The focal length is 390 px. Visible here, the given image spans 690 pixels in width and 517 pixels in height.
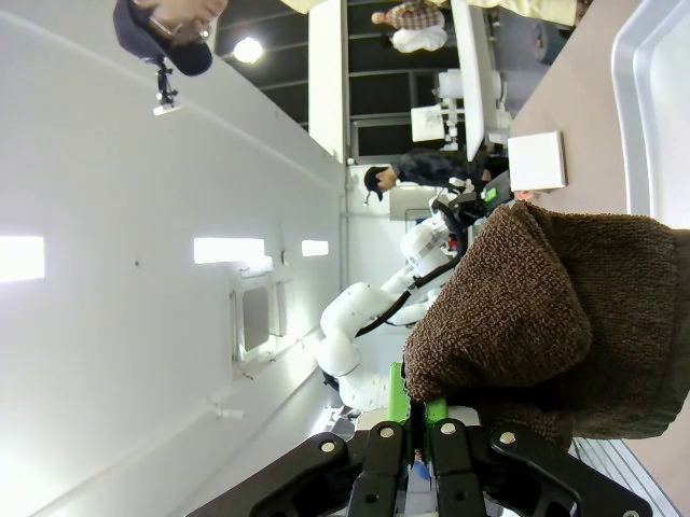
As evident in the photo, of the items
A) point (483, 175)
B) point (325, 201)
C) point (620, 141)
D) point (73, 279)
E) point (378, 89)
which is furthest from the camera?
point (378, 89)

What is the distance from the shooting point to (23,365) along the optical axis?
47.84 inches

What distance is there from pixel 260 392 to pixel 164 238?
177.4 centimetres

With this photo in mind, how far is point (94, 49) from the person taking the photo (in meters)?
1.54

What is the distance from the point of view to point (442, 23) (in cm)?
445.3

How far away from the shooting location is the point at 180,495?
2.14m

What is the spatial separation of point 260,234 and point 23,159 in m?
2.41

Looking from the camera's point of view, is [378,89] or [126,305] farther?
[378,89]

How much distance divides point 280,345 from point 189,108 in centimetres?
245.6

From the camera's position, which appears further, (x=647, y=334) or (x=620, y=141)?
(x=620, y=141)

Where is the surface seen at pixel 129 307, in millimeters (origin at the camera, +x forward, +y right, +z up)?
(1937, -1141, -202)

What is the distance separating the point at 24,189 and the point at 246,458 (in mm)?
2681

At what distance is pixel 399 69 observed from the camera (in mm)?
6335

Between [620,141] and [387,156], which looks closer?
[620,141]

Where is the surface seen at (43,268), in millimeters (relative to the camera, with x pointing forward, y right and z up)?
(1375, -1285, 8)

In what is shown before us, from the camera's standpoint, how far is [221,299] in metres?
2.88

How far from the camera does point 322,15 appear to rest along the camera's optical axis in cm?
619.2

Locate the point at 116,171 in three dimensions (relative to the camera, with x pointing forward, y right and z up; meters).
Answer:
(1.835, -1.190, 0.529)

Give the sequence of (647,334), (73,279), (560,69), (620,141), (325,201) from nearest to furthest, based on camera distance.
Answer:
(647,334) → (620,141) → (560,69) → (73,279) → (325,201)

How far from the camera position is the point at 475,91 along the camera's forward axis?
1740 millimetres

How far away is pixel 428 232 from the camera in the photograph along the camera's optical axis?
1.06m

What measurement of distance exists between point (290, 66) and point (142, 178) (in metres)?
5.29

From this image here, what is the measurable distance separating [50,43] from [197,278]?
70.28 inches
